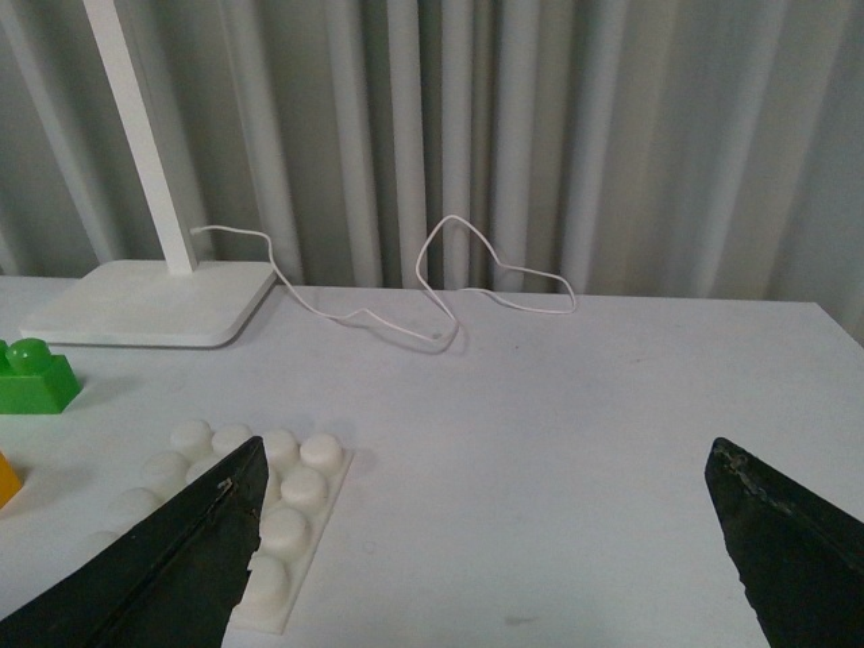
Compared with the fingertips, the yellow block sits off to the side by 284 millimeters left.
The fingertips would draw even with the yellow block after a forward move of 173 millimeters.
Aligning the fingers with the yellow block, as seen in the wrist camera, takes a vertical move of 191 millimeters down.
